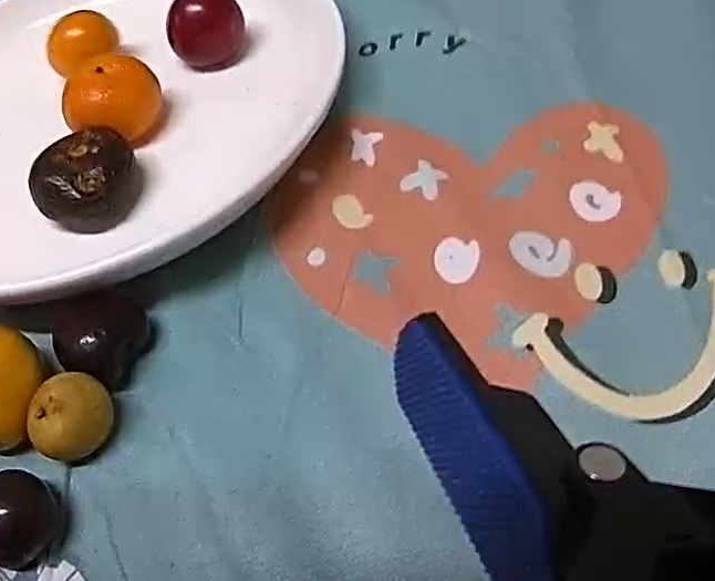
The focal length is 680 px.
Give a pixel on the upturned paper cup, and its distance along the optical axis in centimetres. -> No upturned paper cup in view, so I can't say.
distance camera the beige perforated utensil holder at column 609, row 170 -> I don't see any beige perforated utensil holder in this image.
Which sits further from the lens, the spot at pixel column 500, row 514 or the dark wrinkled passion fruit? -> the dark wrinkled passion fruit
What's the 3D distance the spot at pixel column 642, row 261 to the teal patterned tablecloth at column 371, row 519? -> 11.8 cm
